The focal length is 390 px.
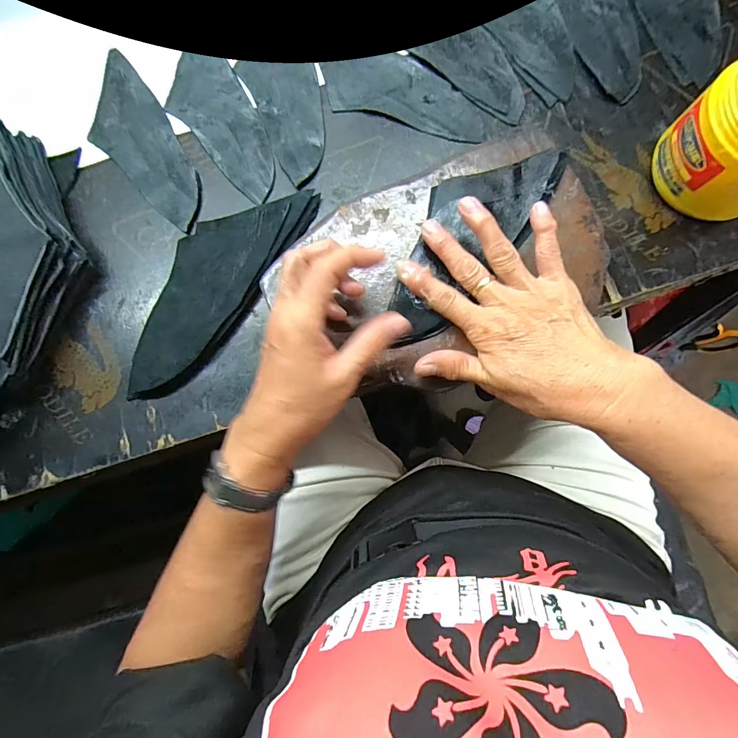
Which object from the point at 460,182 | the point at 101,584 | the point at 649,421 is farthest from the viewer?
the point at 101,584

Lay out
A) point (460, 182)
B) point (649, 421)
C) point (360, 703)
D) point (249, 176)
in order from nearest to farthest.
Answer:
point (360, 703), point (649, 421), point (460, 182), point (249, 176)

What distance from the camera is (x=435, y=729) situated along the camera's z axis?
0.520 ft

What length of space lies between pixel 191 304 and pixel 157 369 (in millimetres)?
58

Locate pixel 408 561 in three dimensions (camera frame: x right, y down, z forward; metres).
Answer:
(0.026, 0.129, 0.262)

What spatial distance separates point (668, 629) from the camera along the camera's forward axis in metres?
0.18

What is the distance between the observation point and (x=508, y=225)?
30.5cm

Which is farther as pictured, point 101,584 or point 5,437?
point 101,584

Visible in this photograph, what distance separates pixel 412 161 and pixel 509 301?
0.558 ft

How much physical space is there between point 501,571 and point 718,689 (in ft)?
0.33

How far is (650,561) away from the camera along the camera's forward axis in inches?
14.78

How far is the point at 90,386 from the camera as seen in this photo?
1.062 ft

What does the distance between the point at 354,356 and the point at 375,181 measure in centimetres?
18.5

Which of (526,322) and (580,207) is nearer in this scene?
(526,322)

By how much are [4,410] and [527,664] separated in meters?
0.40

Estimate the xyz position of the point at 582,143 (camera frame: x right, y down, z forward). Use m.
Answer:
(0.188, -0.198, 0.343)

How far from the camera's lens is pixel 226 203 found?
1.120ft

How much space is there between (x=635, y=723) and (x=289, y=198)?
14.83 inches

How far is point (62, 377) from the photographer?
1.062 feet

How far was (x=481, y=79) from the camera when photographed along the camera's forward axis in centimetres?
35.2

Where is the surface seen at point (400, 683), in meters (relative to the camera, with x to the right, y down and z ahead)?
(0.014, 0.141, 0.174)

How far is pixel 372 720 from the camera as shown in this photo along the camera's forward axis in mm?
164
